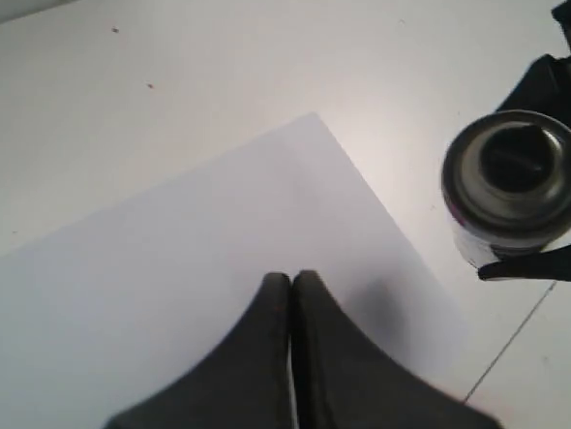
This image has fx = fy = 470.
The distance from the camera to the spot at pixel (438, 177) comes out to 426 millimeters.
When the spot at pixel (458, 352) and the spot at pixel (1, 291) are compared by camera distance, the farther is the spot at pixel (458, 352).
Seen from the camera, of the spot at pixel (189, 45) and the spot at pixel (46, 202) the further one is the spot at pixel (189, 45).
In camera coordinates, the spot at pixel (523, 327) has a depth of 397 millimeters.
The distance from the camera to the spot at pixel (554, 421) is 374 millimeters.
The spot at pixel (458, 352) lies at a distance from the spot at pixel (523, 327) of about 70 millimeters.
